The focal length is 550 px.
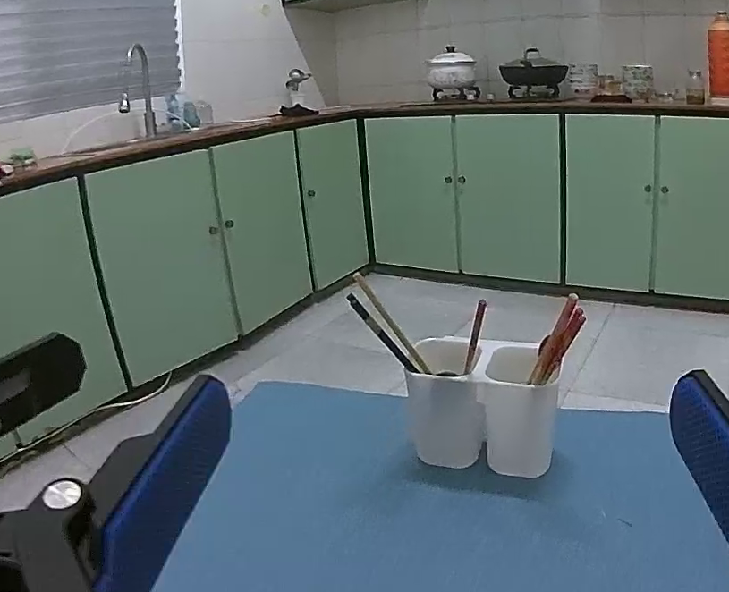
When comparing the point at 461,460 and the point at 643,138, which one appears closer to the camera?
the point at 461,460

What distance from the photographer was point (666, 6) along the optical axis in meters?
1.875

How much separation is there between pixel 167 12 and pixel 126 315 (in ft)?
4.327

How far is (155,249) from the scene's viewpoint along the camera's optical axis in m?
1.636

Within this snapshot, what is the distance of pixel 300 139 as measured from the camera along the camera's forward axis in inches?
82.41

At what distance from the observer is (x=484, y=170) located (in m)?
2.130

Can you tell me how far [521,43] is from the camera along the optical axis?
2.333 metres

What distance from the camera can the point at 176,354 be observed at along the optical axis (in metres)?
1.759

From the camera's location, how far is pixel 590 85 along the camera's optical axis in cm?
186.5

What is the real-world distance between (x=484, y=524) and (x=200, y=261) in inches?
59.02

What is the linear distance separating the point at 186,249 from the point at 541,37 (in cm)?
183.5

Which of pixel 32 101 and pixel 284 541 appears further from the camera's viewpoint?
pixel 32 101

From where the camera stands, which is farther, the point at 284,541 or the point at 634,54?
the point at 634,54

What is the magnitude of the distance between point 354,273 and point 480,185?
730mm

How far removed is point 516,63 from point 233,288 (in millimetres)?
1442

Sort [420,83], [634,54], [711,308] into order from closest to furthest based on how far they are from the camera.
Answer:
[711,308] < [634,54] < [420,83]

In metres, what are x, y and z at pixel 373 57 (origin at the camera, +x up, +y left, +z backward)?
(1.302, -0.024, -2.825)

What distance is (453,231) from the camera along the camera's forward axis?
2320mm

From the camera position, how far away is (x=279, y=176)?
6.674 ft

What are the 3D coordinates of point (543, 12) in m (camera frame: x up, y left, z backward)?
(1.315, -0.810, -2.209)

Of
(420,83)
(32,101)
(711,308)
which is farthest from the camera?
(420,83)

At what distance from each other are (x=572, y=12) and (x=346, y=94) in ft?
4.508

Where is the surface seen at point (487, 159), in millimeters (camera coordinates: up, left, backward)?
(542, -485, -2105)
